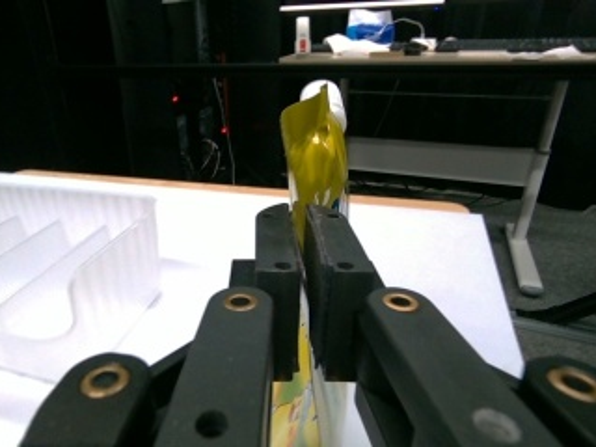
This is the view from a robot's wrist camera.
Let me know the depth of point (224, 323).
Approximately 6 cm.
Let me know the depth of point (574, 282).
Approximately 152 cm.
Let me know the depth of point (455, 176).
Approximately 176 cm.
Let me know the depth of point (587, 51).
Approximately 120 cm.
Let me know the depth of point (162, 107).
Approximately 159 cm.
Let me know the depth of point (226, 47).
Approximately 196 cm.
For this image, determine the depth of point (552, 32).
172 cm or so.
